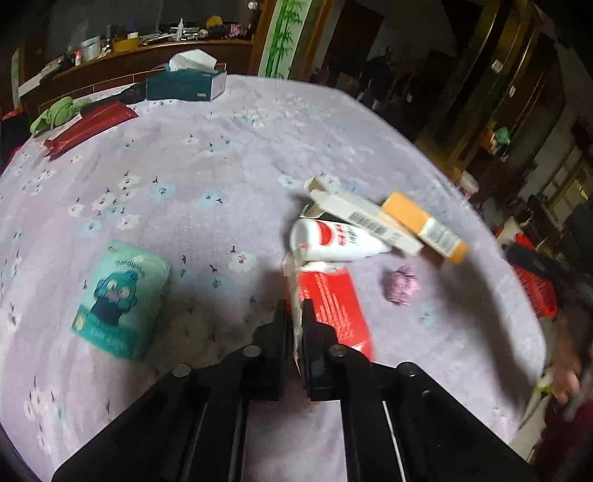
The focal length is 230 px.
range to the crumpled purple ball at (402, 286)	16.5 centimeters
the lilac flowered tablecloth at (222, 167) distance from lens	21.9 centimeters
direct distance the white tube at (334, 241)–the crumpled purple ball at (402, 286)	6.9 centimeters
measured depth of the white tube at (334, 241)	15.5 centimeters
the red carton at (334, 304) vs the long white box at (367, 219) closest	the red carton
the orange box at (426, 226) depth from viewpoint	19.3 centimeters
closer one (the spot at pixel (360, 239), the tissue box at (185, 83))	the spot at pixel (360, 239)
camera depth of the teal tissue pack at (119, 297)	10.0 centimeters
